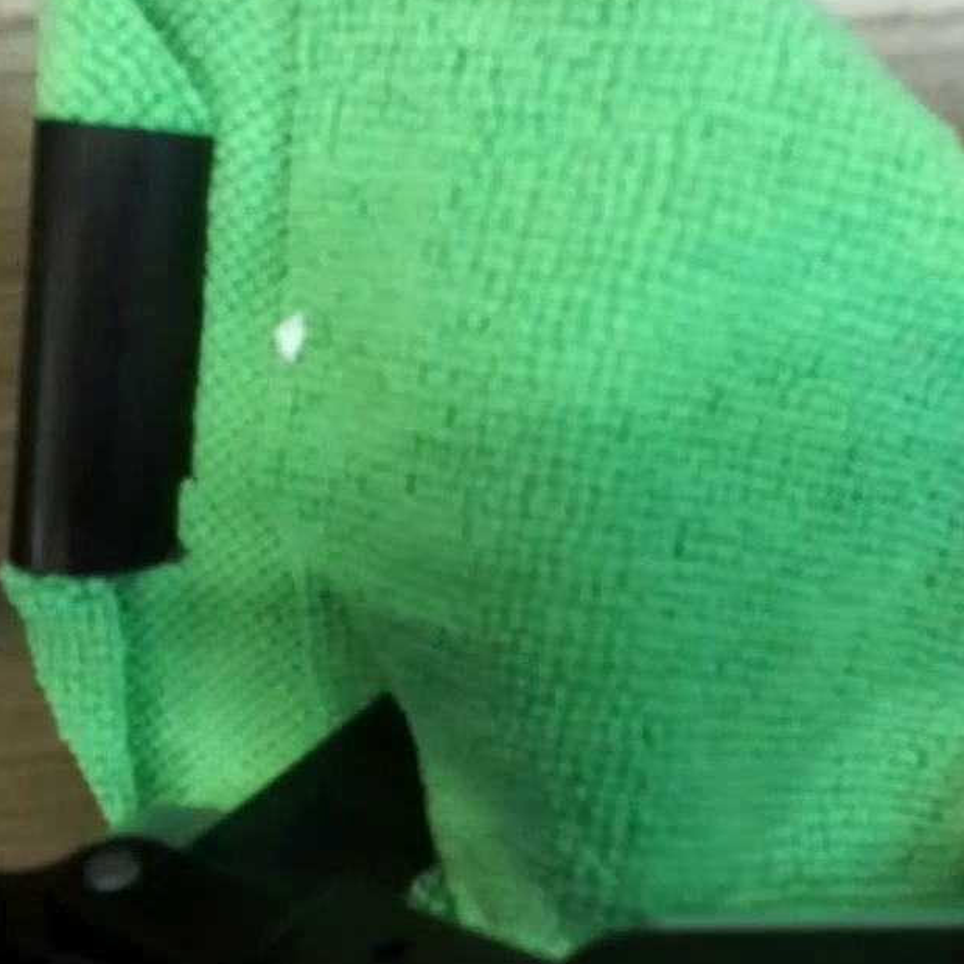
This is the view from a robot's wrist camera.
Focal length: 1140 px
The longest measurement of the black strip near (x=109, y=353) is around 4.9 centimeters.
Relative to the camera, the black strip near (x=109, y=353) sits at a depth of 12.5 centimeters.
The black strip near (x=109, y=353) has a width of 1.9 centimeters.
